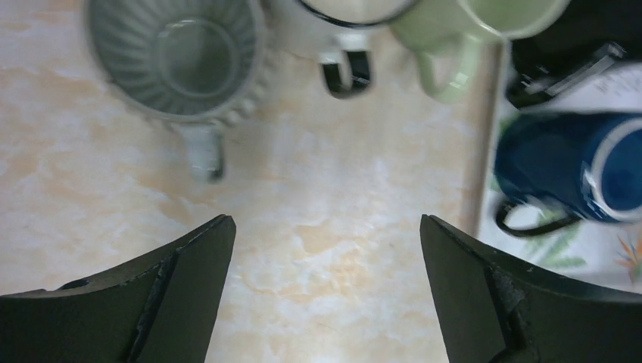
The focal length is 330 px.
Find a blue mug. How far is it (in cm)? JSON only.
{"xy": [569, 154], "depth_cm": 23.0}
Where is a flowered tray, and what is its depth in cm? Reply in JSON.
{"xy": [591, 252], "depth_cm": 34.6}
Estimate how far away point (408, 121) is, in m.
0.278
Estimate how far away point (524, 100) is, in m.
0.257
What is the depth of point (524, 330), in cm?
7.1
